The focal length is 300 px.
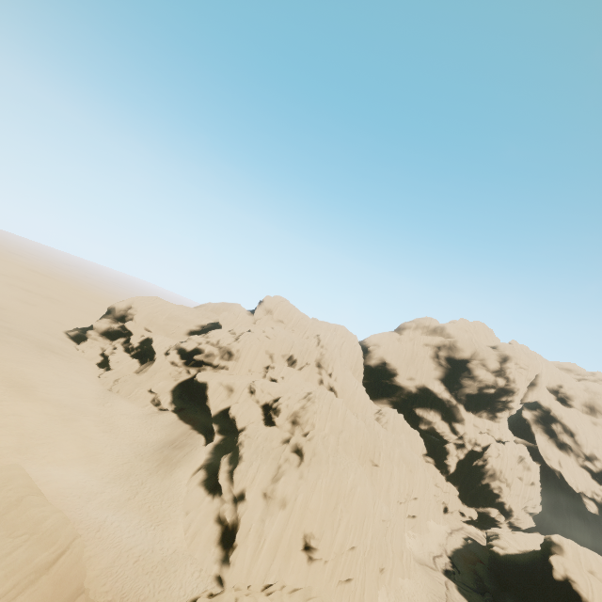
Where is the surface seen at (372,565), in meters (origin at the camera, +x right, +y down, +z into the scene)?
(7.49, 27.93, 31.75)

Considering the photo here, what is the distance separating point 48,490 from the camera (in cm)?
2309

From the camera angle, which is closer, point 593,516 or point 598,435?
point 593,516

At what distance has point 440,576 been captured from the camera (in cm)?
3956

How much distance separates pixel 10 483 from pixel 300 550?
21734 mm

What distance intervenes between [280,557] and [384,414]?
1655 inches

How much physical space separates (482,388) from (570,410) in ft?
104

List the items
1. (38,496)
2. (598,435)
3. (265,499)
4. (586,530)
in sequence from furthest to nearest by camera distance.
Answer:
(598,435) → (586,530) → (265,499) → (38,496)

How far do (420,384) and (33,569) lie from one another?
72.0 metres

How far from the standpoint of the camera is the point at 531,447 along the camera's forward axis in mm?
72500

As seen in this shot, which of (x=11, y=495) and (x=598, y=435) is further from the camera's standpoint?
(x=598, y=435)

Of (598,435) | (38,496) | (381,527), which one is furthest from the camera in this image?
(598,435)

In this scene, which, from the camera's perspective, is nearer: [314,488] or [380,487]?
[314,488]

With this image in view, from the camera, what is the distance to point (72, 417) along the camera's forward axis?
3328cm

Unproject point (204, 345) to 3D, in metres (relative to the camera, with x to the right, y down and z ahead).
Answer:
(-17.72, 8.21, 55.31)

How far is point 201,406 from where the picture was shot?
45312 mm

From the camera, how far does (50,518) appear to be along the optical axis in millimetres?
16719

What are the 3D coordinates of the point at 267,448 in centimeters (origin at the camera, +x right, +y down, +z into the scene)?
(-369, 1626, 3325)

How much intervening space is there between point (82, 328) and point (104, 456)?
5518 centimetres

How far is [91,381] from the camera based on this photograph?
47.5m

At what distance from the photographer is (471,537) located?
5525 cm

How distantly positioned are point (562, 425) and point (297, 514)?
81601mm

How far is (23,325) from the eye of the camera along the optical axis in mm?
65625
